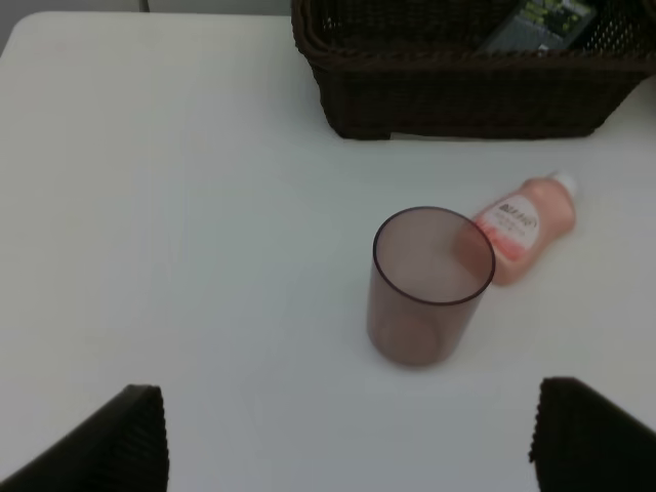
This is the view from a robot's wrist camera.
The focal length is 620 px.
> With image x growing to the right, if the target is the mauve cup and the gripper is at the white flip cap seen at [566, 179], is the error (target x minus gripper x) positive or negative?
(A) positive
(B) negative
(B)
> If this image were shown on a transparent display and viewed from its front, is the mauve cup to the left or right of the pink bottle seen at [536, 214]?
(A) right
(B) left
(B)
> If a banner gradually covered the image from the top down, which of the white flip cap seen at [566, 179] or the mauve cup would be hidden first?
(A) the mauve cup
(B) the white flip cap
(B)
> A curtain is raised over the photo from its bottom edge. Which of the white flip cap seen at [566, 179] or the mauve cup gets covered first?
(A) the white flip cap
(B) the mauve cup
(B)
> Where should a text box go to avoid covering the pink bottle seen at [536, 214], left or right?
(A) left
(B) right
(A)
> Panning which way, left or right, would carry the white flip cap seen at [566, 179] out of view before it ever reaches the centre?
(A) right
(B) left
(B)
